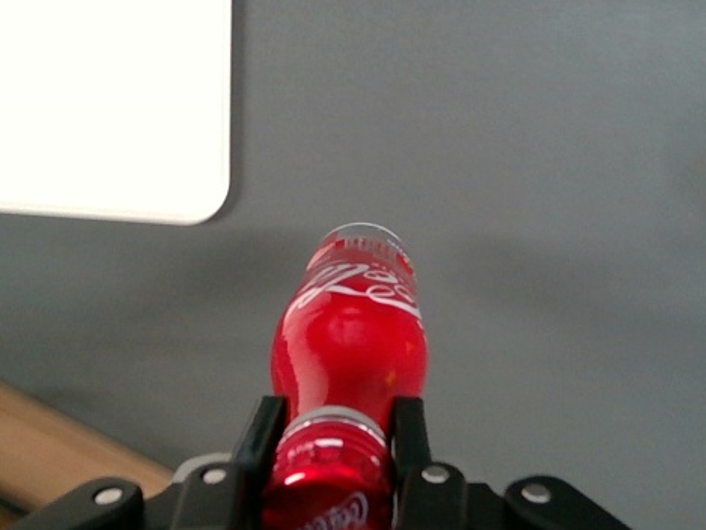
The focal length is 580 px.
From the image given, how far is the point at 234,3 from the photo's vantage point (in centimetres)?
41.2

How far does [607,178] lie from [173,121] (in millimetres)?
336

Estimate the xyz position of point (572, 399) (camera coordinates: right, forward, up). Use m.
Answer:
(0.189, 0.500, -0.116)

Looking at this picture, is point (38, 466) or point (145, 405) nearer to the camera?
point (38, 466)

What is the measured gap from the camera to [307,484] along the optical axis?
11.5 centimetres

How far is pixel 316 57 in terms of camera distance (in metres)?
0.421

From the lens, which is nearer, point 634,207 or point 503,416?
point 634,207

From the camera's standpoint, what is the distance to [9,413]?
0.491 metres

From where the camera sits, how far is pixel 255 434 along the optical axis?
0.437 feet

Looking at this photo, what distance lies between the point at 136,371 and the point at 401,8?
1.196ft

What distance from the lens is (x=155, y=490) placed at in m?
0.507

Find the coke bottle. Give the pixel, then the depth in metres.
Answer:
(346,344), 0.164 metres

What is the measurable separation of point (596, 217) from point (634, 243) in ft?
0.126

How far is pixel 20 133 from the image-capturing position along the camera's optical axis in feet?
1.456

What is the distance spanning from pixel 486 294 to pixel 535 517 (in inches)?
15.06

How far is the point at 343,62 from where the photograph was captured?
42.2cm

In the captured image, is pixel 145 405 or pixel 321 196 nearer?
pixel 321 196

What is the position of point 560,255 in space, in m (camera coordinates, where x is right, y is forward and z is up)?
(0.167, 0.461, 0.008)
